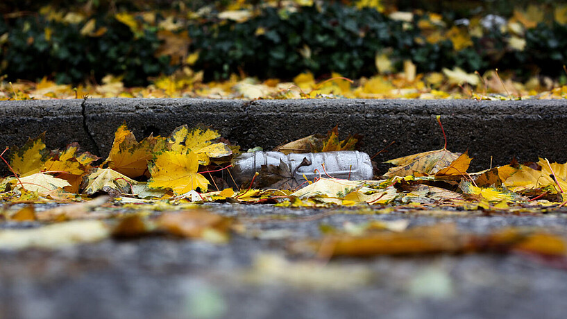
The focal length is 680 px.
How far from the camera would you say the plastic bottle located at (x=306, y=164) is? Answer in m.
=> 1.003 m
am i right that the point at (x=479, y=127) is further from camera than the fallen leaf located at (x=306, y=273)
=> yep
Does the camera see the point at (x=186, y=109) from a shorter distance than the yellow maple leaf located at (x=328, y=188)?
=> nope
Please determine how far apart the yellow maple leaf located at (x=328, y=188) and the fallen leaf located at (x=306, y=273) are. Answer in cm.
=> 36.9 cm
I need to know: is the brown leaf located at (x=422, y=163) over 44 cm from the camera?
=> yep
